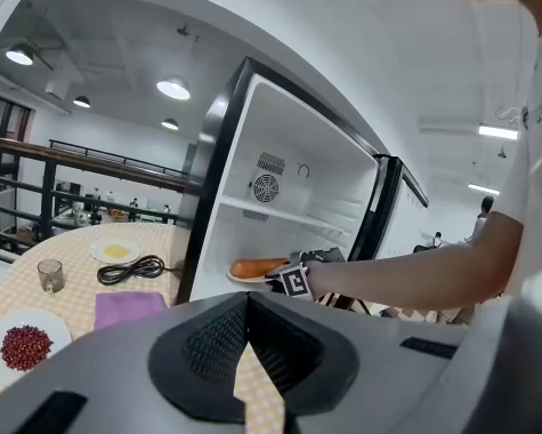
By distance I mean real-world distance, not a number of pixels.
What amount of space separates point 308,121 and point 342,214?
0.269 meters

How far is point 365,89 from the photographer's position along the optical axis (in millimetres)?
1463

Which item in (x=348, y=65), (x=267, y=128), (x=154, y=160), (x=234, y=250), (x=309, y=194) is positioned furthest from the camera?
(x=154, y=160)

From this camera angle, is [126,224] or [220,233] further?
[126,224]

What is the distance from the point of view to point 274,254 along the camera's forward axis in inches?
22.59

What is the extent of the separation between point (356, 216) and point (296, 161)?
0.236 m

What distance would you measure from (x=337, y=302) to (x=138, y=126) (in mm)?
5071

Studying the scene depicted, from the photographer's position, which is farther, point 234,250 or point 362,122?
point 362,122

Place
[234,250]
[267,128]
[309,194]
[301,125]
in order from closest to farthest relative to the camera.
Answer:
[301,125] → [267,128] → [234,250] → [309,194]

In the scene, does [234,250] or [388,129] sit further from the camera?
[388,129]

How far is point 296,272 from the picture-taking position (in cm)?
29.0

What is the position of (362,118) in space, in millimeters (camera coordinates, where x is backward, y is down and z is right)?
(-1556, -1007, 973)

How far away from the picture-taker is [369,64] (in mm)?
1388

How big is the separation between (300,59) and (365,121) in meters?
0.984

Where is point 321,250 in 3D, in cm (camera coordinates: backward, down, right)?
(-36.4, 7.2, 10.7)

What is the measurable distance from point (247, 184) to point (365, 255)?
0.356 meters

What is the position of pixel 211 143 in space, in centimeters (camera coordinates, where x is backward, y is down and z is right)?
(-22.6, -10.7, -8.4)

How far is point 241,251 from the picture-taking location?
1.665ft

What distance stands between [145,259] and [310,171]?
0.560m

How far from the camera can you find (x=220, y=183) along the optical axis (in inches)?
8.78

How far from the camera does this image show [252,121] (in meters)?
0.328

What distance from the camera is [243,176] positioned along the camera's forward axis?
442 mm

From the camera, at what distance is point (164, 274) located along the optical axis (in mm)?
391
